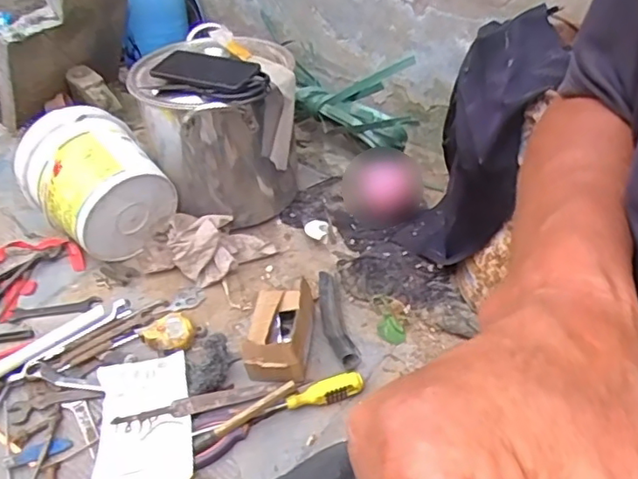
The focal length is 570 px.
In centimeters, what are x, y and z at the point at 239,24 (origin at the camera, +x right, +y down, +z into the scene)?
(-17.6, -47.8, 127.8)

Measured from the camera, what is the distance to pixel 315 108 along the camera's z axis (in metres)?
1.159

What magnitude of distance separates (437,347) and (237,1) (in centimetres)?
85.0

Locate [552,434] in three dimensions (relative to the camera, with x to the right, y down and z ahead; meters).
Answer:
(0.055, 0.046, 0.135)

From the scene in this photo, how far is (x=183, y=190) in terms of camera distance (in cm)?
98.4

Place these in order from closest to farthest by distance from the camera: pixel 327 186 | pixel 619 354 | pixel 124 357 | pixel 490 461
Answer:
pixel 490 461 < pixel 619 354 < pixel 124 357 < pixel 327 186

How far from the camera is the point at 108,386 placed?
74.1 cm

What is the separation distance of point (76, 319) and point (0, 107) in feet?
2.028

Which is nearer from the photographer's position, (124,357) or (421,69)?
(124,357)

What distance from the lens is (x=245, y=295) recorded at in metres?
0.919

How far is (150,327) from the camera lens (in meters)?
0.831

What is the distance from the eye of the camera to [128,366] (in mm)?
754

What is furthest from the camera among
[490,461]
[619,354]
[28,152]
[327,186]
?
[327,186]

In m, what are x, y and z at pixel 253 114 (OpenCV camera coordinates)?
(-0.100, -0.189, 0.865)

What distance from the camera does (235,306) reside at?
2.955ft

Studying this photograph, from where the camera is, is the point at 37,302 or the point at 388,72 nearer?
the point at 37,302

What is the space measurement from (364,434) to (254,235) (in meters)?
0.854

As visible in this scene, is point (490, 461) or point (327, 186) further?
point (327, 186)

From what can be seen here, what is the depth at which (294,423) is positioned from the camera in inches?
29.82

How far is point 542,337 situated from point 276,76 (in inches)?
30.48

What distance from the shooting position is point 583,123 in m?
0.295

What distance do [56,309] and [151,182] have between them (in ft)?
0.801

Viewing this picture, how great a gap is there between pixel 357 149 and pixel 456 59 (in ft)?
0.950
